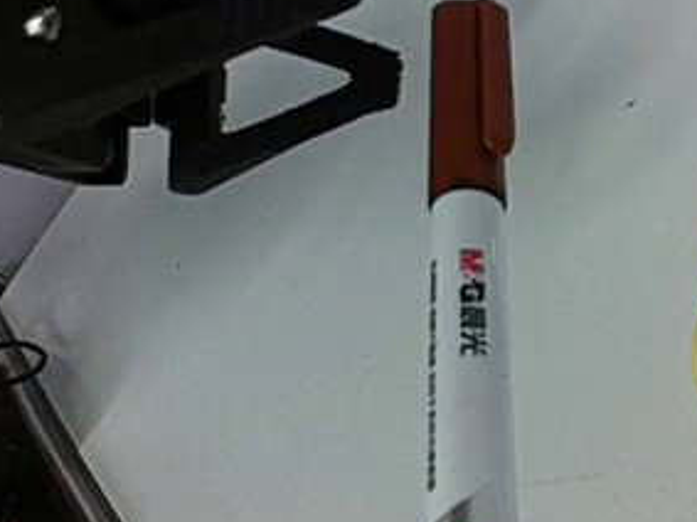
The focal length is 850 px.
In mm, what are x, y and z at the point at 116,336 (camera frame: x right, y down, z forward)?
(-143, 48, 511)

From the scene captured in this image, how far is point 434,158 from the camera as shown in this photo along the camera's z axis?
0.362 feet

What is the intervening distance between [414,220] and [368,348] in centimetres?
6.8

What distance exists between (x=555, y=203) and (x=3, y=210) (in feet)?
1.406

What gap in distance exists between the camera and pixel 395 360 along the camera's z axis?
0.392m

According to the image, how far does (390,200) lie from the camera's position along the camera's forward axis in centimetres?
43.2

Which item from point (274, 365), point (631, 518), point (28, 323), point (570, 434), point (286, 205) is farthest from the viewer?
point (28, 323)

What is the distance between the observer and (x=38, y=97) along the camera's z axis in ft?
0.503

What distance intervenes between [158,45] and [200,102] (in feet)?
0.331

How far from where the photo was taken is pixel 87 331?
1.739 ft

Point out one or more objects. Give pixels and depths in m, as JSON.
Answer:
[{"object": "capped marker", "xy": [466, 333], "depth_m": 0.096}]

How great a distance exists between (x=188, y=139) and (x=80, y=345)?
1.018ft

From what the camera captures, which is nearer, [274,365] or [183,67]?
[183,67]

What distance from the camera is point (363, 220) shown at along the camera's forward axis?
1.434ft

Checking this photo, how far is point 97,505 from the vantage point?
1.481ft

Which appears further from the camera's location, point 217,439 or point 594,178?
point 217,439

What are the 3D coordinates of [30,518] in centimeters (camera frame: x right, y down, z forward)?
(-18.6, 15.0, 45.7)

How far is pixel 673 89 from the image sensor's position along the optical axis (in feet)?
1.190
